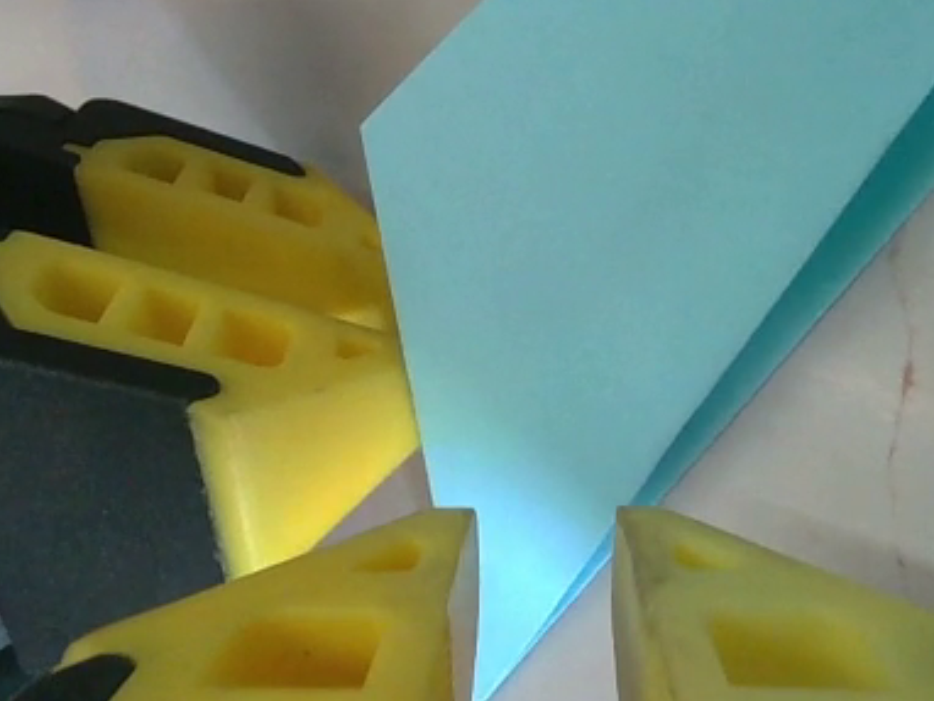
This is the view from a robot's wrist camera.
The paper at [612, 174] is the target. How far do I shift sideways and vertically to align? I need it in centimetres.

1cm right, 2cm up

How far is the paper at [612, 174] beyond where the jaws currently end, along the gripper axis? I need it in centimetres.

Approximately 4cm

